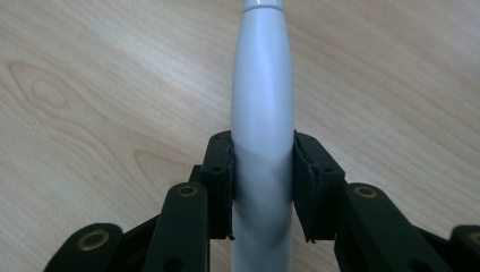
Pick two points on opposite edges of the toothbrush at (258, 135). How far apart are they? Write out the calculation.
Real size ~ 2.3 cm
Edge pixels: (231, 135), (292, 135)
Apparent size = 292 - 231 = 61 px
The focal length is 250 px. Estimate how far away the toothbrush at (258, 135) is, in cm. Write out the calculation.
Distance = focal length * real size / apparent size = 250 * 2.3 / 61 = 9.4 cm
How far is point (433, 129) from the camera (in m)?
0.14
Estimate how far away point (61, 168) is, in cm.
14.2
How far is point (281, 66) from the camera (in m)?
0.09
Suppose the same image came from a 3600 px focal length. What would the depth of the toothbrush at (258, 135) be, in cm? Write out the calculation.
Distance = focal length * real size / apparent size = 3600 * 2.3 / 61 = 135.7 cm
